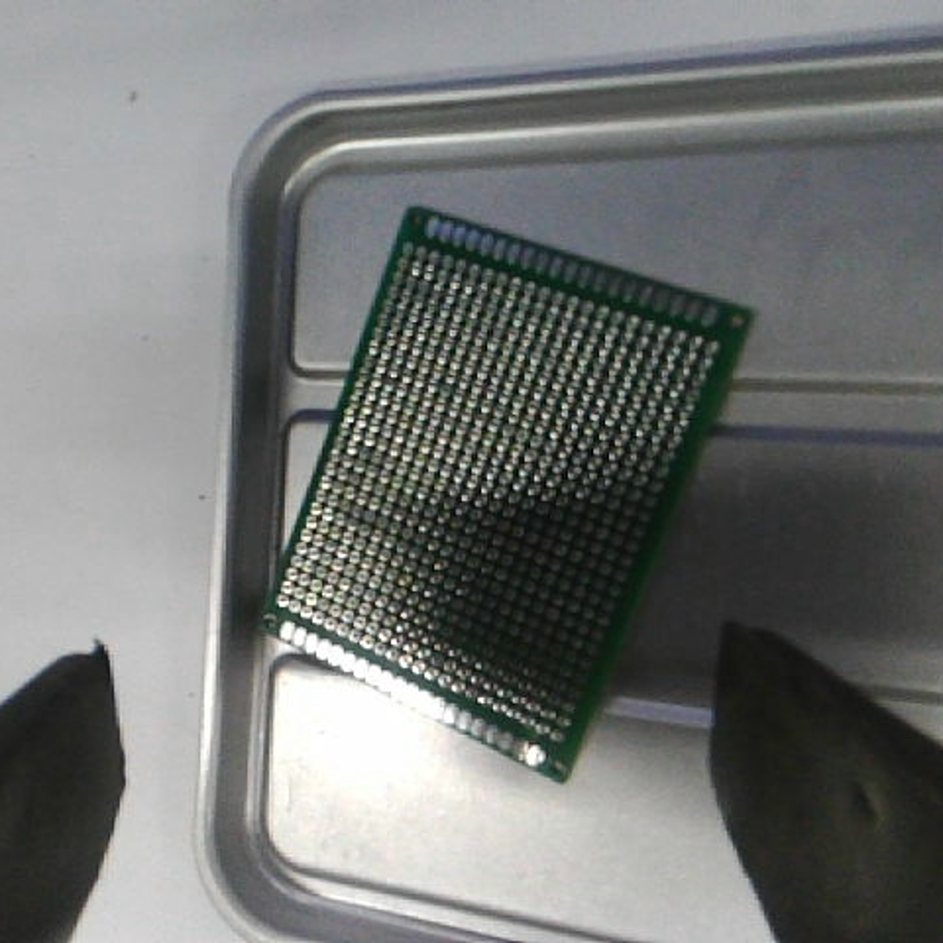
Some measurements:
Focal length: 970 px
(1) How much further along its pointing direction must the tool tip go to reach the level of the tray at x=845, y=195? Give it in cm.
Solution: 5.5
(2) Quick one: lateral offset from the jaws to the tray? Give it in cm.
Solution: right 6.5
(3) Please tell me how far I should go up or down in the tool frame to center on the tray. Give it in cm.
Solution: up 5.5
